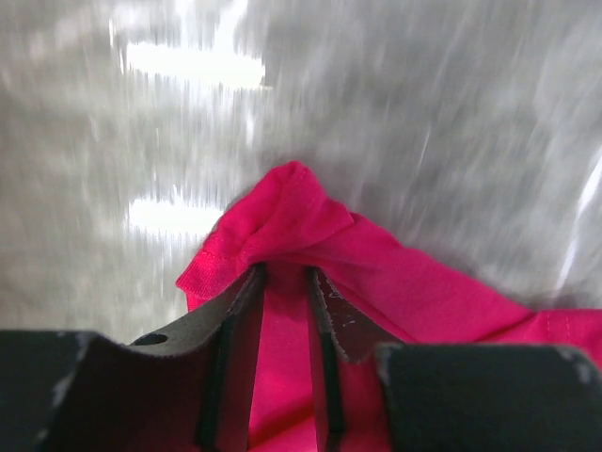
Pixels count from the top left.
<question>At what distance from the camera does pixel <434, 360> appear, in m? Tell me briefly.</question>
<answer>Pixel <434, 360> has a depth from the camera of 0.032 meters.</answer>
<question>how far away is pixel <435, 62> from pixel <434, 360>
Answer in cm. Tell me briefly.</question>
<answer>In the real scene, pixel <434, 360> and pixel <435, 62> are separated by 11.6 centimeters, point to point.</answer>
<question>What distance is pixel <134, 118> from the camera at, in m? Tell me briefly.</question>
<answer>From where the picture was taken, pixel <134, 118> is about 0.129 meters away.</answer>
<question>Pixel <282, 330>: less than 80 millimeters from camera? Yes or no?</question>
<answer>No.</answer>
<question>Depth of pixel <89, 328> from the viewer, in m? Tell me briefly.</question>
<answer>Pixel <89, 328> has a depth from the camera of 0.164 meters.</answer>
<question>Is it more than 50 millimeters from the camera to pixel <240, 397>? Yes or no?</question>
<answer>Yes.</answer>
